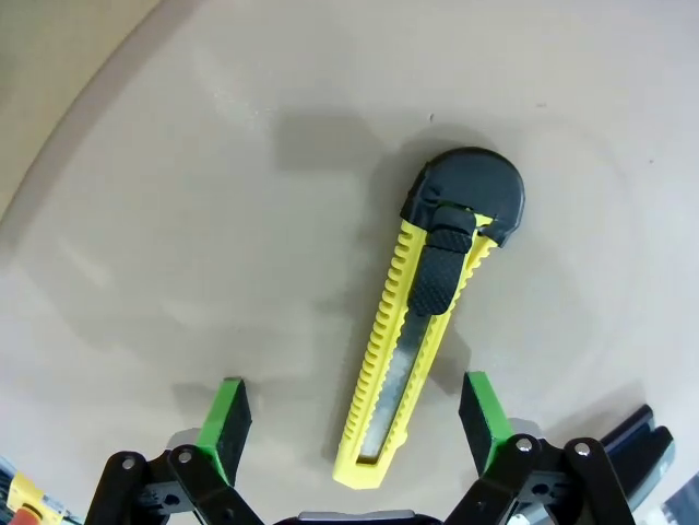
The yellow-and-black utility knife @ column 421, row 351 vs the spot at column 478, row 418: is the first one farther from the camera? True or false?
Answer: true
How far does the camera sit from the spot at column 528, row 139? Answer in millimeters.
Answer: 119 millimeters
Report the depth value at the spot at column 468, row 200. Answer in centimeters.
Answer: 11.5 centimeters
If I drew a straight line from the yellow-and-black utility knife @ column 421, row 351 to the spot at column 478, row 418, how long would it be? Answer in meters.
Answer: 0.032 meters
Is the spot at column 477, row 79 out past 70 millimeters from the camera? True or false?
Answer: true
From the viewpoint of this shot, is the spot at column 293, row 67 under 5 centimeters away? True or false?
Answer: false
